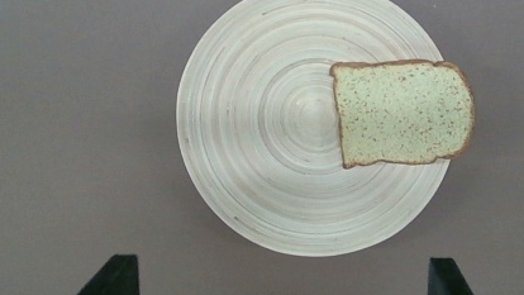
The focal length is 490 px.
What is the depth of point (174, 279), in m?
0.590
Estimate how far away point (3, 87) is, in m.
0.559
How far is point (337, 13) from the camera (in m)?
0.516
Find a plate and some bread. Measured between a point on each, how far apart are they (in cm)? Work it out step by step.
Plate: at (257, 119), depth ~ 55.2 cm
Bread: at (406, 113), depth ~ 50.9 cm
Gap in the image plane ~ 16.0 cm
Depth gap = 55.2 - 50.9 = 4.3 cm
Distance = sqrt(gap in the image plane**2 + depth gap**2) = sqrt(16.0**2 + 4.3**2) = 16.6 cm
